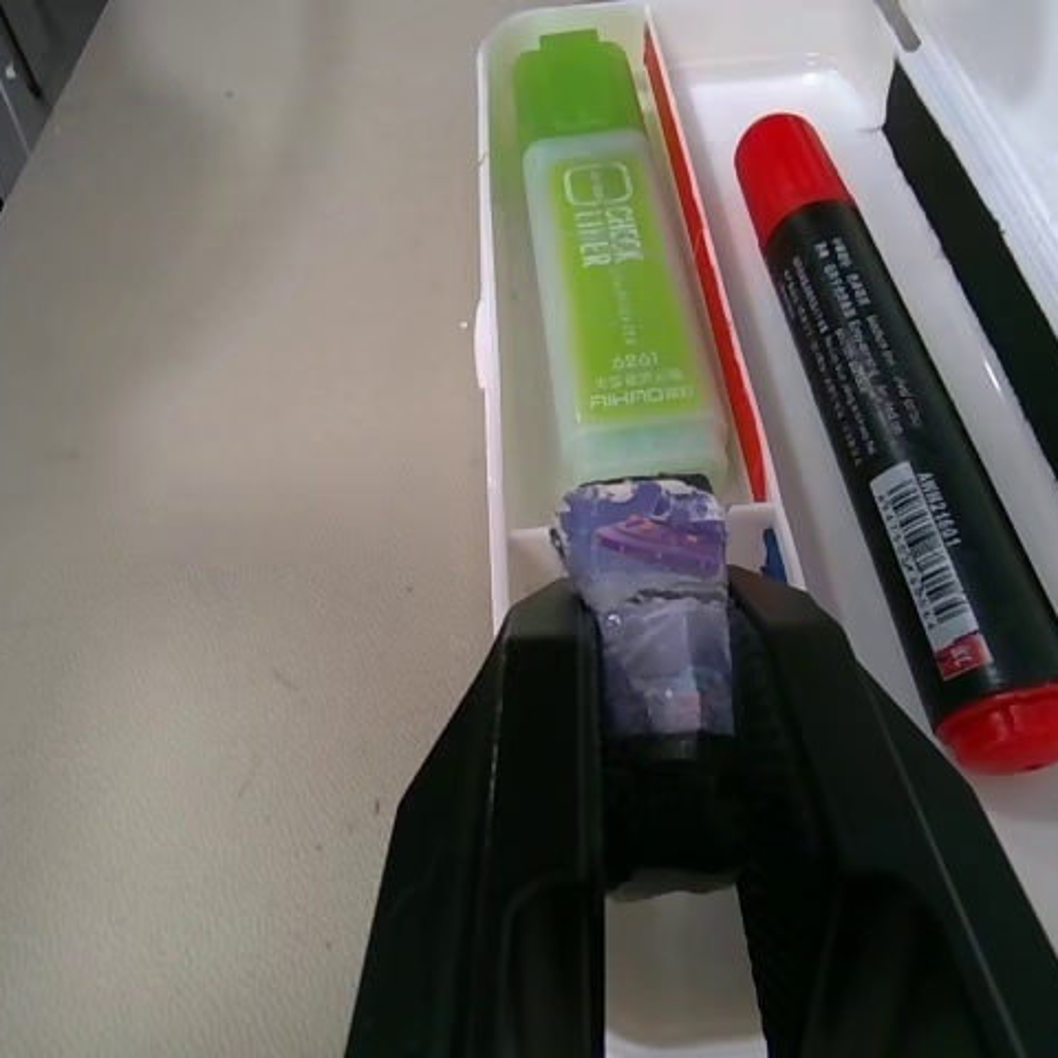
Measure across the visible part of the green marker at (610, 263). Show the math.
True size ≈ 2.5 cm
Endpoints: (538, 273), (680, 254)
Apparent size = √((680 - 538)² + (273 - 254)²) = 143 px
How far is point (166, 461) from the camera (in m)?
0.161
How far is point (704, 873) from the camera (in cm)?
7.5
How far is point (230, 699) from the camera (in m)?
0.134
